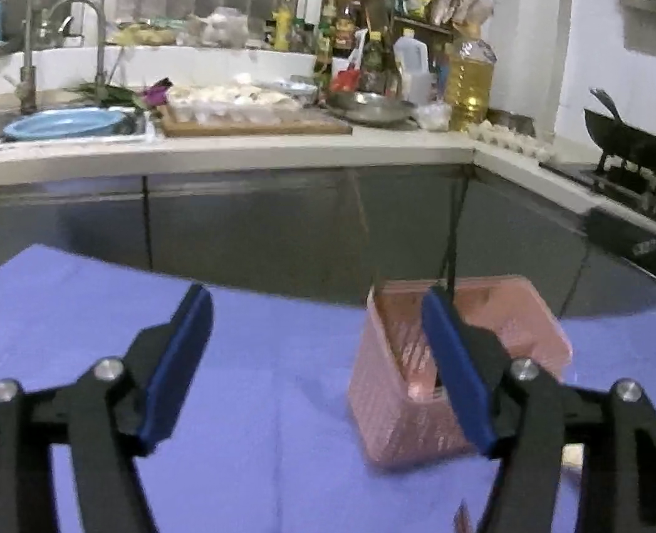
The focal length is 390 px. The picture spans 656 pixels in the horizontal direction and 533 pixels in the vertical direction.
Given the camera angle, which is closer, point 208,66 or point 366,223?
point 366,223

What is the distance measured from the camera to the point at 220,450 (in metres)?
0.270

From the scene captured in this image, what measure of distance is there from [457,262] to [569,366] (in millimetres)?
618

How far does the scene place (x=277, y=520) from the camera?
0.230m

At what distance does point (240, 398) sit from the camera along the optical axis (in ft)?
1.047

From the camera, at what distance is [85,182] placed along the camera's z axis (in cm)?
51.9

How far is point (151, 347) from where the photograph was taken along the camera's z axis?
88 millimetres

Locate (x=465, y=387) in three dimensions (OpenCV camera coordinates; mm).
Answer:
(34, 31, 89)

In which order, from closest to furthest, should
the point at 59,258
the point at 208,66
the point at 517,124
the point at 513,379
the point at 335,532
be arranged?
the point at 513,379
the point at 335,532
the point at 59,258
the point at 208,66
the point at 517,124

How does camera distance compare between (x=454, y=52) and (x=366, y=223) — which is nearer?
(x=366, y=223)

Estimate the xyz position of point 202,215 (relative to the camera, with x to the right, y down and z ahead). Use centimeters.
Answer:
(-21.7, -8.4, 63.8)

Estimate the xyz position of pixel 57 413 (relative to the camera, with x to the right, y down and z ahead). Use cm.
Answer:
(-6.1, 3.7, 6.9)

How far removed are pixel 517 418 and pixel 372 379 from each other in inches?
8.03

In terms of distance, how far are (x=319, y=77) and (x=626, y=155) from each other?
0.905 metres

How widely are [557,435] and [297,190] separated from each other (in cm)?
67.2

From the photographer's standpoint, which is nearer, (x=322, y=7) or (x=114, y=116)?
(x=114, y=116)

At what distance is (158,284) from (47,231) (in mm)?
281

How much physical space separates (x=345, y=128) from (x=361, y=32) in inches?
21.72

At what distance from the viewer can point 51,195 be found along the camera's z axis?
0.498 metres

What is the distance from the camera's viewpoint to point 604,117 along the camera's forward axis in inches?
25.91

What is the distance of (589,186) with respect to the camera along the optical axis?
2.278ft

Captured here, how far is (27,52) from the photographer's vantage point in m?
0.593

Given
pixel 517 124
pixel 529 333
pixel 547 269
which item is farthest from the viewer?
pixel 517 124
